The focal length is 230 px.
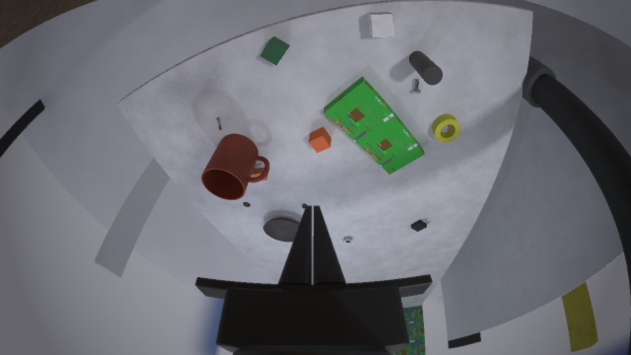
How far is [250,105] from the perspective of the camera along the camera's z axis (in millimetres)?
389

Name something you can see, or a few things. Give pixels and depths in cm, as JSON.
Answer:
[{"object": "box", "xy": [374, 126], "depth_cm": 38.1}, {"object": "mug", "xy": [236, 162], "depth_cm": 39.4}, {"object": "cube", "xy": [274, 50], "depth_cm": 28.9}, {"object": "bolt", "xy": [416, 89], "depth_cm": 33.1}, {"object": "cylinder", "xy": [426, 68], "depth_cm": 24.7}, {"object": "block", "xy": [319, 140], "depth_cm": 40.2}]

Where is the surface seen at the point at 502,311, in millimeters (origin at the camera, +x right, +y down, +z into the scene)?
(769, 550, 606)

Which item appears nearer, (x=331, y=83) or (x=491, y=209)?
(x=331, y=83)

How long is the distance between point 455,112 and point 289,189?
40.5cm

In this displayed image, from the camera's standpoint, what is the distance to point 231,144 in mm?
415

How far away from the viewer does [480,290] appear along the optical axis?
843mm

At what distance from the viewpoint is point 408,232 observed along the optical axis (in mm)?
660

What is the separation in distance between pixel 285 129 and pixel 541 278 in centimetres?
84.8

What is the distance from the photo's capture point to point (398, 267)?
87.4cm

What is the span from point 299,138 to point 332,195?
0.183 meters

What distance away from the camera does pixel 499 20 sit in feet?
0.716

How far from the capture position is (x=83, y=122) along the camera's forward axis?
120.8 centimetres

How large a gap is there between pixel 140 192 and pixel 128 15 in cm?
104.6

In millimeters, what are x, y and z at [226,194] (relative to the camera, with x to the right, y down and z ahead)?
(-180, 35, 439)

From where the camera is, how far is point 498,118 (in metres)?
0.348

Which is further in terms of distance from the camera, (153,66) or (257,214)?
(153,66)

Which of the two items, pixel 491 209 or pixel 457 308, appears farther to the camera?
pixel 457 308
